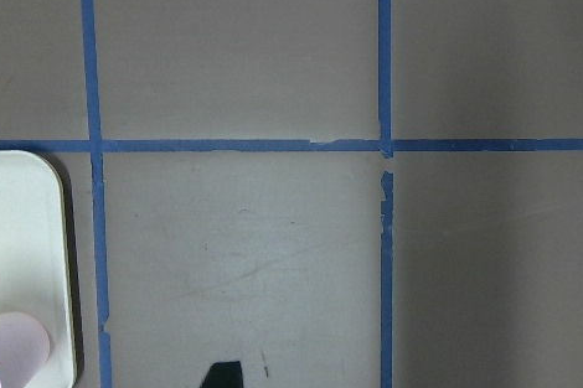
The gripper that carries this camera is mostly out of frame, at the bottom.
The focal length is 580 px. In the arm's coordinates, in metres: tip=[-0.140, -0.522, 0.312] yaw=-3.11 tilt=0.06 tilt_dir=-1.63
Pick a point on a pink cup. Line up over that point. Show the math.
Pink cup: pixel (9, 341)
Spot straight below the gripper: (388, 212)
Error right in the picture ≈ -0.293 m
Error up in the picture ≈ -0.088 m
Picture right, in the arm's axes = (cos(yaw), sin(yaw)) = (cos(-3.11), sin(-3.11)) = (-1.000, -0.032)
Picture up, in the arm's axes = (-sin(yaw), cos(yaw)) = (0.032, -1.000)
Move = error right · picture right + error up · picture up = -0.293 · (-1.000, -0.032) + (-0.088) · (0.032, -1.000) = (0.290, 0.097) m
Goal = tip + move = (-0.140, -0.522) + (0.290, 0.097) = (0.150, -0.425) m
Length of the move = √(0.290² + 0.097²) = 0.306 m
Already lined up (within 0.02 m)? 0.306 ≥ 0.02, so no
